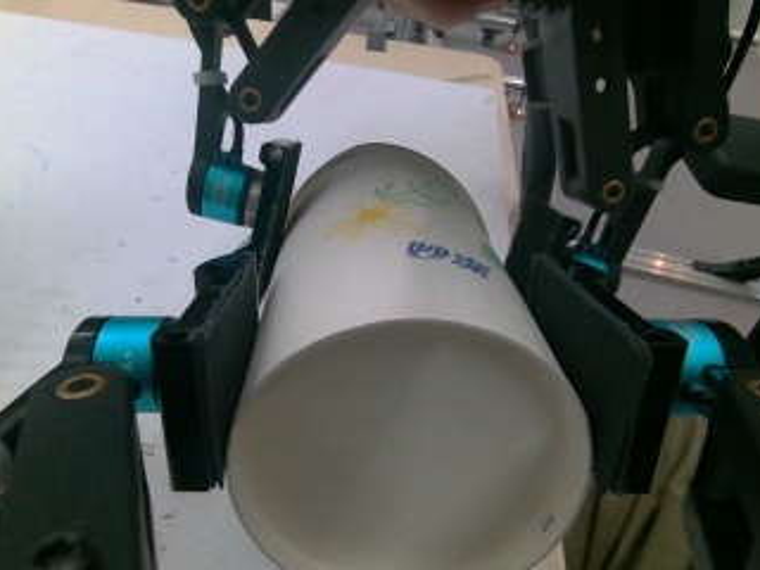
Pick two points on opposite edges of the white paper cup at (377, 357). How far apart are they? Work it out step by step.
Physical size ≈ 4.3 cm
Edge pixels: (252, 357), (552, 357)
Size in pixels = 552 - 252 = 300 px
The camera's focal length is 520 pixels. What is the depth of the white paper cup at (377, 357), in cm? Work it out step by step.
Depth = focal length × physical size / size in pixels = 520 × 4.3 / 300 = 7.5 cm
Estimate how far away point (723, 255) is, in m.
1.313
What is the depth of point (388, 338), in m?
0.070
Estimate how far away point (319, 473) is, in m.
0.077
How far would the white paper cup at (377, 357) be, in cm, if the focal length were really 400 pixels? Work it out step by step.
Depth = focal length × physical size / size in pixels = 400 × 4.3 / 300 = 5.7 cm
